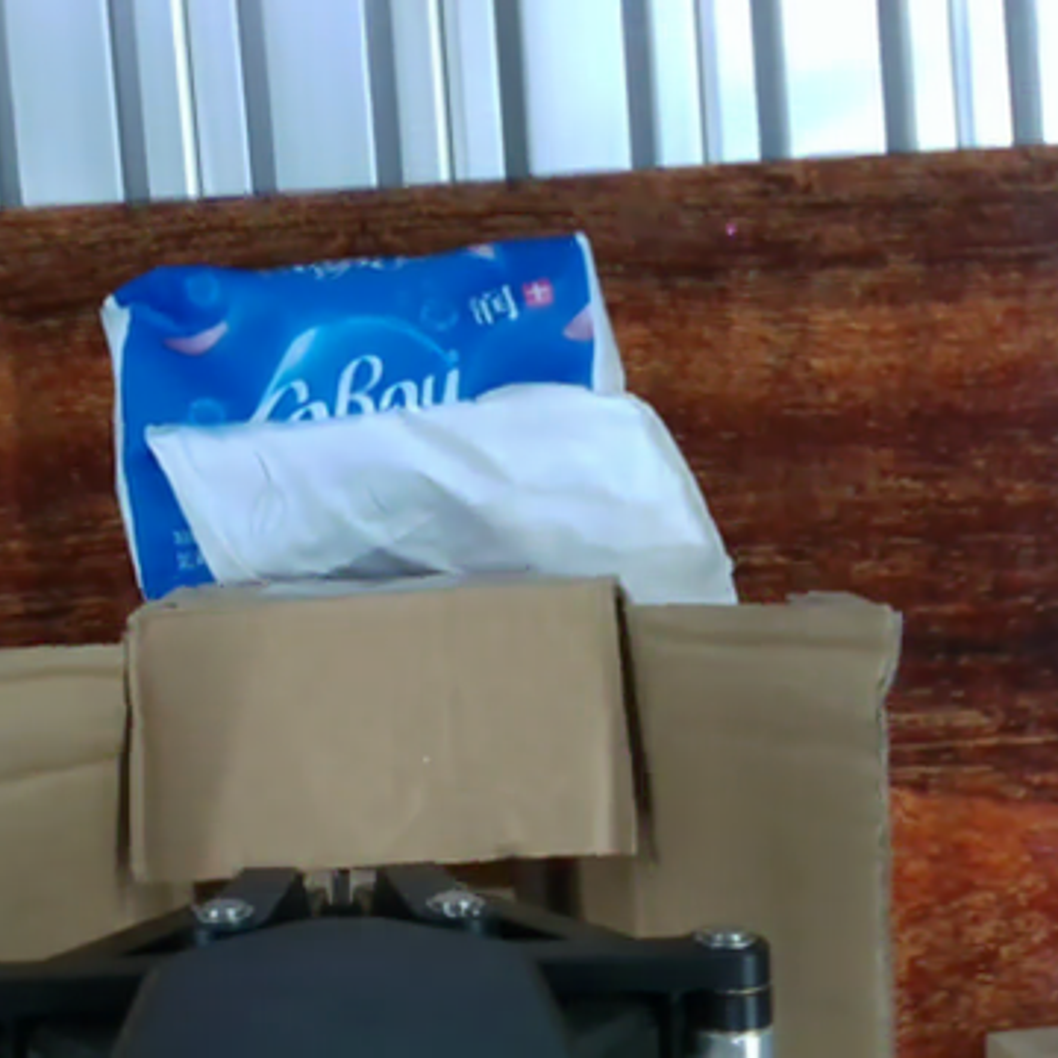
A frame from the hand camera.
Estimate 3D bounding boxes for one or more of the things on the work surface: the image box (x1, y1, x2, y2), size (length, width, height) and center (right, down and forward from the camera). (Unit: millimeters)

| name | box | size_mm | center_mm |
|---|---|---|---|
| blue tissue pack | [103, 235, 623, 600] | [149, 85, 52] | [-56, -49, 387] |

